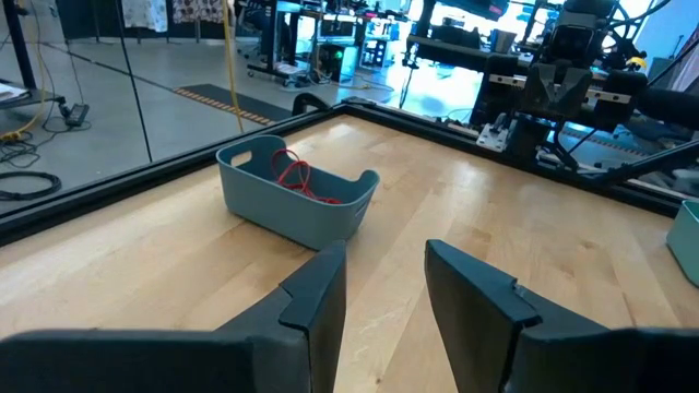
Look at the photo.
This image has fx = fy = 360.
Compared with the fingertips, the blue basket at (317, 223) sits off to the side by 42 mm left.
The fingertips would draw even with the blue basket at (317, 223) after a forward move of 194 mm.
